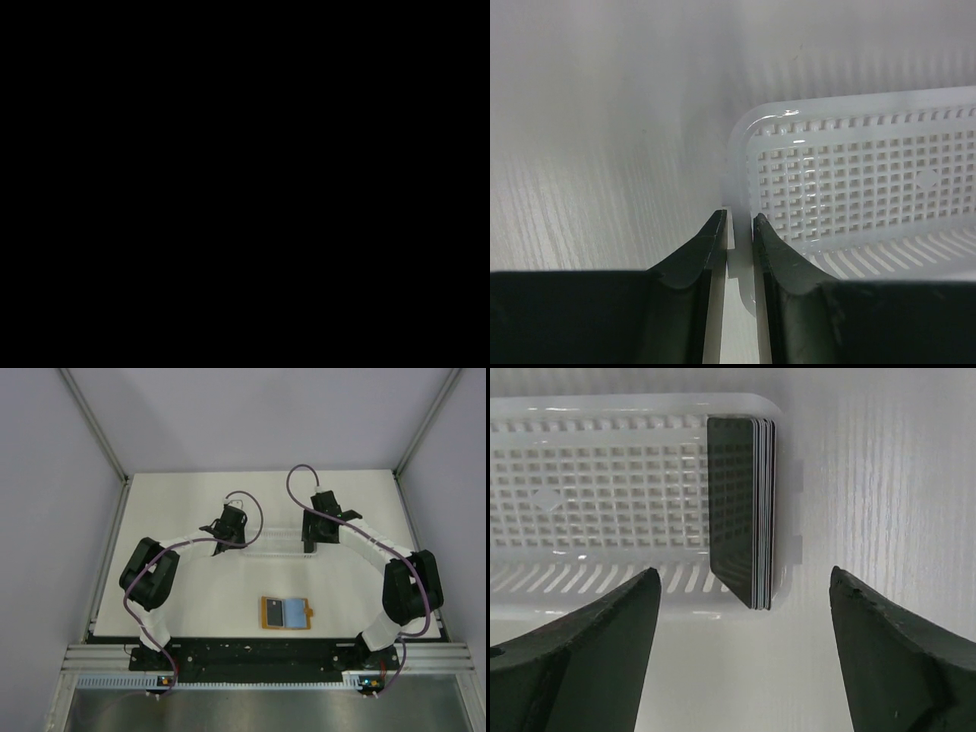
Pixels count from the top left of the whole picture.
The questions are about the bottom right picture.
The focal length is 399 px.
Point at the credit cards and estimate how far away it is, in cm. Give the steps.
Location: (740, 510)
Edges: (741, 417), (741, 600)
Apparent span = 600 - 417 = 183 px
Real span ~ 8.4 cm
Depth = focal length * real span / apparent span = 399 * 8.4 / 183 = 18.3 cm
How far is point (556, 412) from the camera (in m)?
0.177
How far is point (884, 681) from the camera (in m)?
0.090
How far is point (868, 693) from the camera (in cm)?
10.2
